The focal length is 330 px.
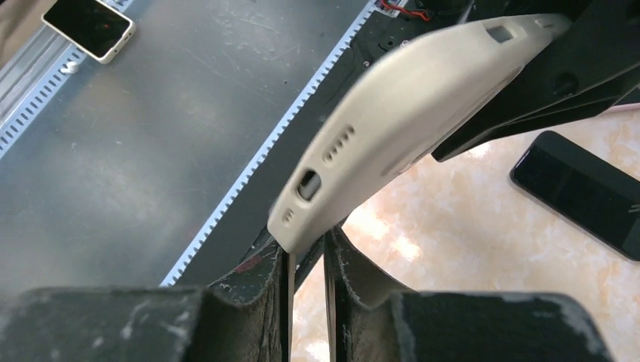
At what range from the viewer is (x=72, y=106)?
48.7 centimetres

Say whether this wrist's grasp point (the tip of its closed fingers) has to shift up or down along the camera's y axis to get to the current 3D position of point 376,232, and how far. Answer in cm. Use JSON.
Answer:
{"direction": "down", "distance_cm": 3.6}

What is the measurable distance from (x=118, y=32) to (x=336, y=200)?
0.55 meters

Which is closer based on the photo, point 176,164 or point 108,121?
point 176,164

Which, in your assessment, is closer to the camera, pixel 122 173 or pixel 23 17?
pixel 122 173

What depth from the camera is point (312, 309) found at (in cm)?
36.3

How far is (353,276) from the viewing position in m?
0.09

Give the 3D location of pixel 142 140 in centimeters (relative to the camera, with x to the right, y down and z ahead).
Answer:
(-24.7, -5.9, 45.0)

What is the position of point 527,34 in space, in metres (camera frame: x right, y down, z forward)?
(0.062, -0.045, 0.096)

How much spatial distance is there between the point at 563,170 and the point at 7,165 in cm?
73.8

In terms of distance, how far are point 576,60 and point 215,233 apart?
0.38 m

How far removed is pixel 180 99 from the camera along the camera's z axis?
1.493ft

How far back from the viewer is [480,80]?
0.09 m

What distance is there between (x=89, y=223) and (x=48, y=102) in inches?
8.59

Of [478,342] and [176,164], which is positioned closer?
[478,342]

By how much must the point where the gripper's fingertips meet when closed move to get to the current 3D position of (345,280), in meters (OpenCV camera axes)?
(0.010, 0.004, -0.067)

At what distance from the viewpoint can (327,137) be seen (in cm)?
8.3

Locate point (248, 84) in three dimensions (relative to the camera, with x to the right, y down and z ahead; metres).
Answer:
(-0.097, -0.133, 0.441)

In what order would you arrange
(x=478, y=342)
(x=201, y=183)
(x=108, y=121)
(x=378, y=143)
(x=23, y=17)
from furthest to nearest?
(x=23, y=17), (x=108, y=121), (x=201, y=183), (x=378, y=143), (x=478, y=342)

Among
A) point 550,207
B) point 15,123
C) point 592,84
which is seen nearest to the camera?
point 592,84

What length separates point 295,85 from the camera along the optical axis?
42.8 cm

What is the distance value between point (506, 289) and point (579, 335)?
1.164ft

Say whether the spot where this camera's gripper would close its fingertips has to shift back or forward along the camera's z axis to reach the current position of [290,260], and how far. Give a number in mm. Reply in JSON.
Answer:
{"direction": "back", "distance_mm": 52}

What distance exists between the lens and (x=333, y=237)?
0.12 meters

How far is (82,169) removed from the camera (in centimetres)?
45.7

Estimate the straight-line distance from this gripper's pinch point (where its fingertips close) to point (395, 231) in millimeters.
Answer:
238

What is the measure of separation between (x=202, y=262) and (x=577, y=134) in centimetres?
45.3
